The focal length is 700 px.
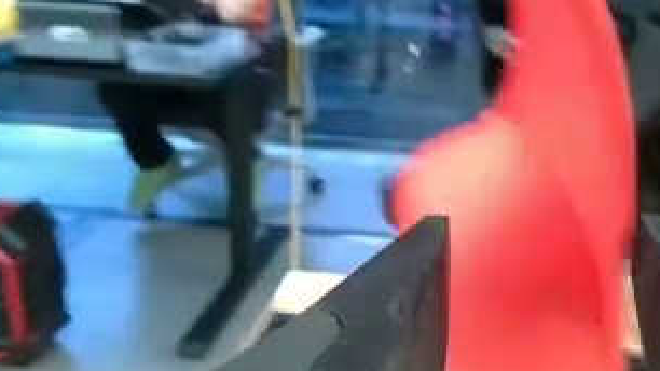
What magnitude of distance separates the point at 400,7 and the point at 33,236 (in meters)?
1.87

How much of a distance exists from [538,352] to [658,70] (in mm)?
86

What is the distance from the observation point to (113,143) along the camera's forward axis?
356.2cm

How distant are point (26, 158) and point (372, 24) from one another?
160.5 centimetres

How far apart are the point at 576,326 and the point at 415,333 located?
3.4 cm

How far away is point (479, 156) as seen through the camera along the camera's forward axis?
0.341 ft

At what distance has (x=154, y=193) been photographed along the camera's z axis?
2728 millimetres

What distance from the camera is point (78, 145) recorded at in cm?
353.0

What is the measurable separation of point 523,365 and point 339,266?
2.32m

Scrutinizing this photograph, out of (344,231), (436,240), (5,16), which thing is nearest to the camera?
(436,240)

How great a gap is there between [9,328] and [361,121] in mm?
1843

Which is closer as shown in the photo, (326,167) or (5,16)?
(5,16)

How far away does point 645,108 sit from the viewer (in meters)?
0.15

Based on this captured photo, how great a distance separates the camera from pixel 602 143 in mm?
97

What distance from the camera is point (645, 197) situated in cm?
17.0

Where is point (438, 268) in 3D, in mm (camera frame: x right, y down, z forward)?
(14, 10, 88)

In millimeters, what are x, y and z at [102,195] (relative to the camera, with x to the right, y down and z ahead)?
(-873, 28, 3007)

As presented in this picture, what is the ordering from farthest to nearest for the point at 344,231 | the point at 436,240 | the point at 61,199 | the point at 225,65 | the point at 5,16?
1. the point at 61,199
2. the point at 344,231
3. the point at 5,16
4. the point at 225,65
5. the point at 436,240

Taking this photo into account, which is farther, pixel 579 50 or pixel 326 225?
pixel 326 225

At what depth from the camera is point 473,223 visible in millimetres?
102

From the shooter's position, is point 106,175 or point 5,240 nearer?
point 5,240

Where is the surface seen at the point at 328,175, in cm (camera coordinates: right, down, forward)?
(0.8, -4.6, 309.7)

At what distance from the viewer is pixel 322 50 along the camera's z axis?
10.834ft
